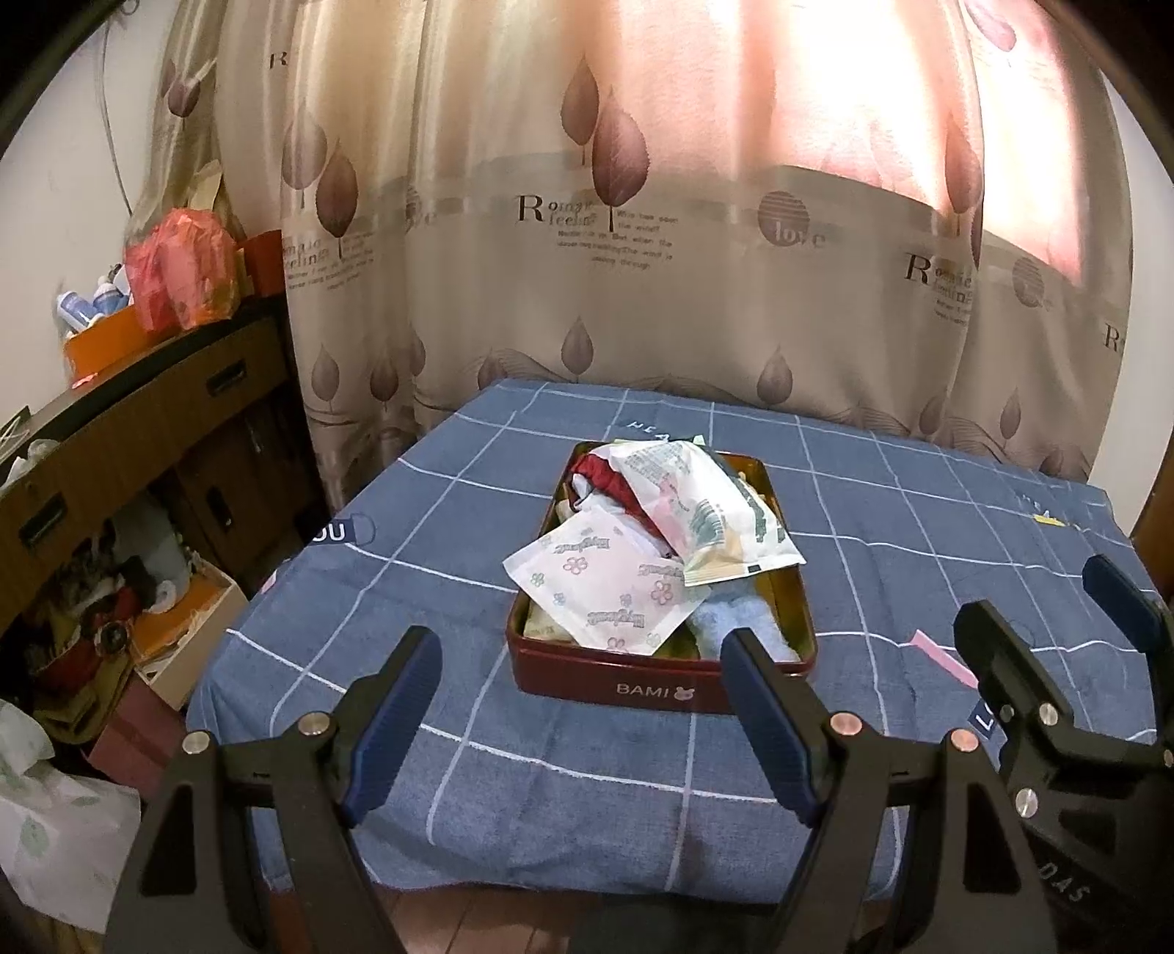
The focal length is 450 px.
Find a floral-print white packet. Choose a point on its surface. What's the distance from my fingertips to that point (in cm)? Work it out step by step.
Where the fingertips would meet: pixel (577, 624), depth ≈ 13.1 cm
Floral-print white packet: pixel (610, 588), depth ≈ 25.1 cm
Forward = object depth − fingertip depth = 25.1 − 13.1 = 12.0 cm
Right of the fingertips ≈ 1.8 cm
Down from the fingertips ≈ 1.1 cm
Total distance = √(forward² + right² + down²) = √(12.0² + 1.8² + 1.1²) = 12.2 cm
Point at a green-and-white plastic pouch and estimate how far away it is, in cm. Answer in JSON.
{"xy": [705, 507], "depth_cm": 26.3}
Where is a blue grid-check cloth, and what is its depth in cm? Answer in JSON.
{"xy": [456, 514], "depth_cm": 39.9}
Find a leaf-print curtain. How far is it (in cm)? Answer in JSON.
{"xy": [588, 221], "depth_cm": 50.3}
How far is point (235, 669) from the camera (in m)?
0.24
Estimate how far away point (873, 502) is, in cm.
41.6
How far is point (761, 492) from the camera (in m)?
0.36
